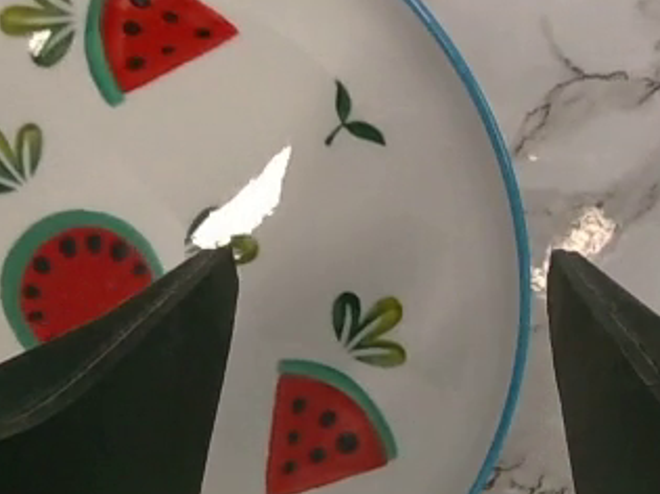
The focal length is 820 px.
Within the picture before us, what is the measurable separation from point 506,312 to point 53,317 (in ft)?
0.370

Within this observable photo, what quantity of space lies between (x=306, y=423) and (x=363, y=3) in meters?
0.107

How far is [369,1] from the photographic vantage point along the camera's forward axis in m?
0.192

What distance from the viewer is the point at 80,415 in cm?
9.0

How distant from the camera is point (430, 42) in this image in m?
0.193

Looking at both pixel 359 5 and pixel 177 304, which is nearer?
pixel 177 304

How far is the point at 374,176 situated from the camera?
203 mm

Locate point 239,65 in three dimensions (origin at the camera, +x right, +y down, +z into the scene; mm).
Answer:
(-22, -44, 199)

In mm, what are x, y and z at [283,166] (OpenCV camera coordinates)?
(-11, -20, 205)

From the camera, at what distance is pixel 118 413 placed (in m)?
0.099

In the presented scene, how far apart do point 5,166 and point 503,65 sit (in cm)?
12.8

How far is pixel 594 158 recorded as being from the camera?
21.4 cm

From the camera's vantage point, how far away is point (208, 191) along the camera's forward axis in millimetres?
207

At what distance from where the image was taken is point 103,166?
206 millimetres

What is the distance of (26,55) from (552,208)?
0.138 metres

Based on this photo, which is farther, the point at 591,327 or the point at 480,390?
the point at 480,390

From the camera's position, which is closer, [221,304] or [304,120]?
[221,304]

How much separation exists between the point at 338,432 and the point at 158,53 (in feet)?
0.344

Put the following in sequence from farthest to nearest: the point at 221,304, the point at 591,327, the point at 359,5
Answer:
the point at 359,5 → the point at 221,304 → the point at 591,327

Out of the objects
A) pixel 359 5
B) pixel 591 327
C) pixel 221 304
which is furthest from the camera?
pixel 359 5

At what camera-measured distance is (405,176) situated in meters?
0.202

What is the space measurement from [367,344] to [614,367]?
4.70 inches

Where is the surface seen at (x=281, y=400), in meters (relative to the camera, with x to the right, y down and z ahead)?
(-0.012, 0.039, 0.217)
